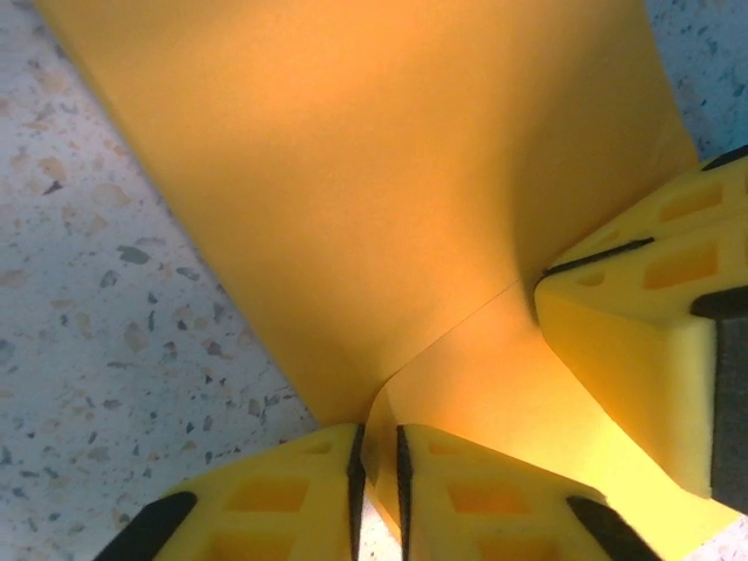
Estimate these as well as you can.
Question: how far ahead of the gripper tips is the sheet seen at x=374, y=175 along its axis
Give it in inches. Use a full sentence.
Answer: Moving straight along its axis, the tool tip reaches the level of the sheet seen at x=374, y=175 after 0.7 inches.

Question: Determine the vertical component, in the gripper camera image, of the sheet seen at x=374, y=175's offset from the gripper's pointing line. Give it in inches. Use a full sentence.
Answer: Looking through the wrist camera, the vertical separation between the gripper's forward line and the sheet seen at x=374, y=175 is 2.0 inches up.

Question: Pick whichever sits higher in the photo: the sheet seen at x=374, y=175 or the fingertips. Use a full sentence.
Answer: In the photo, the sheet seen at x=374, y=175 appears higher than the fingertips.

